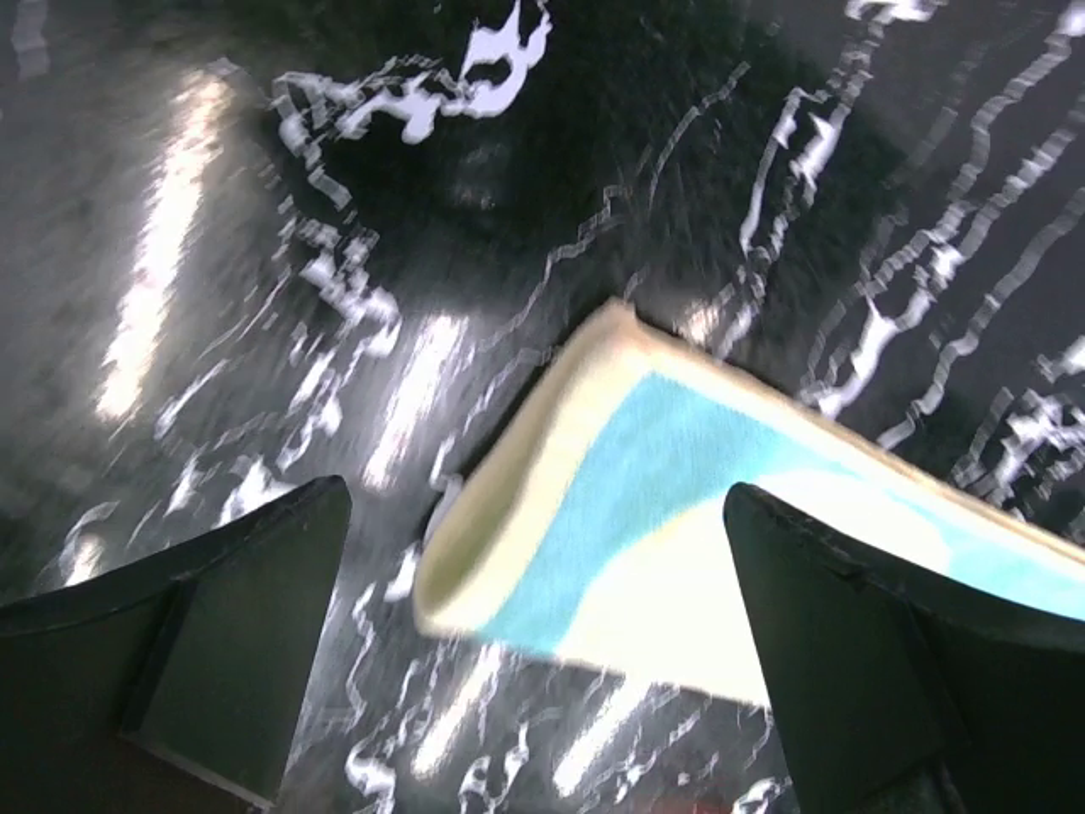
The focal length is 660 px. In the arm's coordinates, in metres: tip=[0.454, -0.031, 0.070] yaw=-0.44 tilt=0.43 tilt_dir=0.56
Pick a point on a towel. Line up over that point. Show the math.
Towel: pixel (578, 550)
Where the gripper would land: (492, 387)
Gap right in the image ~ 0.024 m
Gap up in the image ~ -0.051 m
Image right, in the arm's axes = (cos(yaw), sin(yaw)) = (cos(-0.44), sin(-0.44)) = (0.905, -0.426)
Image up, in the arm's axes = (-sin(yaw), cos(yaw)) = (0.426, 0.905)
Move = gap right * image right + gap up * image up = 0.024 * (0.905, -0.426) + (-0.051) * (0.426, 0.905) = (0.000, -0.056) m
Goal = tip + move = (0.454, -0.031) + (0.000, -0.056) = (0.454, -0.087) m
Length of the move = sqrt(0.000**2 + (-0.056)**2) = 0.056 m
Lined up before moving (within 0.02 m)? 0.056 >= 0.02, so no
